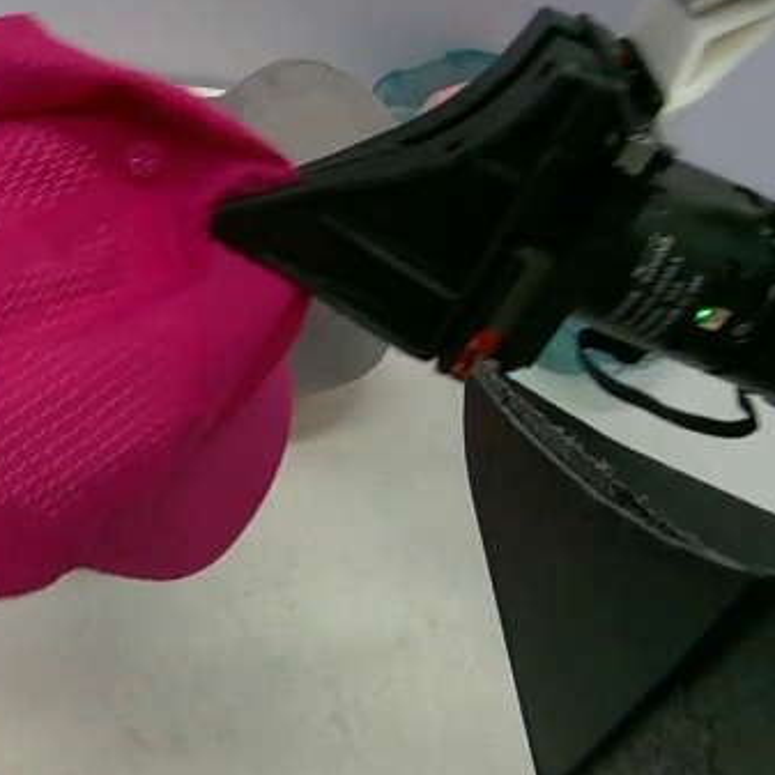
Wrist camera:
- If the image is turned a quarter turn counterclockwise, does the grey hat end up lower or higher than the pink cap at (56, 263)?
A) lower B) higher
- B) higher
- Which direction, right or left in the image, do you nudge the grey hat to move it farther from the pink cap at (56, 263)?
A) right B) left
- A) right
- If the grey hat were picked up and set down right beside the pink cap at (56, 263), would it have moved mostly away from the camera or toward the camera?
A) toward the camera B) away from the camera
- A) toward the camera
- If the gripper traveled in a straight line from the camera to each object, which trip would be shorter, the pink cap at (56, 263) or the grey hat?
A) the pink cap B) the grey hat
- A) the pink cap
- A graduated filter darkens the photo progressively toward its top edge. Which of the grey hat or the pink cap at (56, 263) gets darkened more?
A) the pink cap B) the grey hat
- B) the grey hat
